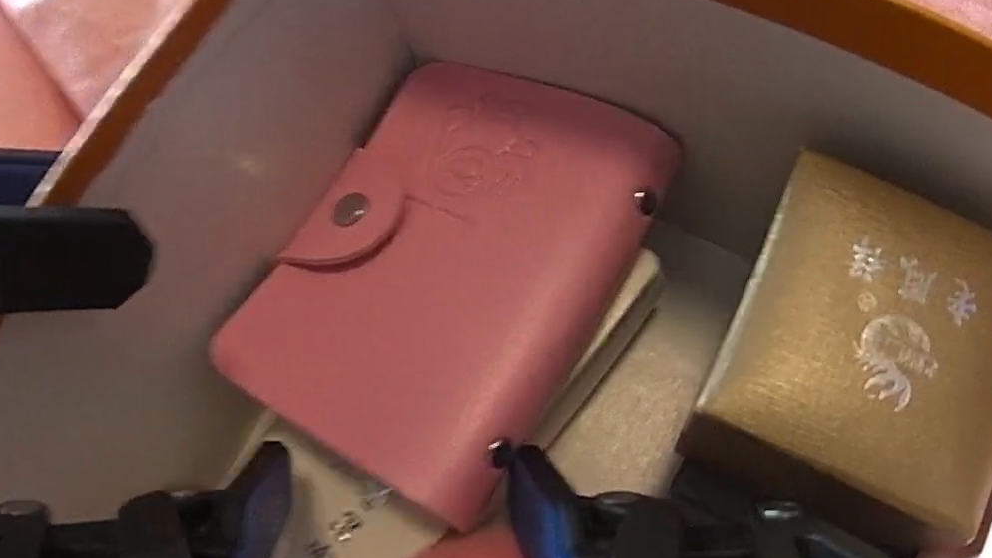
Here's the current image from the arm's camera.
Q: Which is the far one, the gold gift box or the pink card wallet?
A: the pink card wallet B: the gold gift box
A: A: the pink card wallet
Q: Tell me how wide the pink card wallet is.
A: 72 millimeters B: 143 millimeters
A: A: 72 millimeters
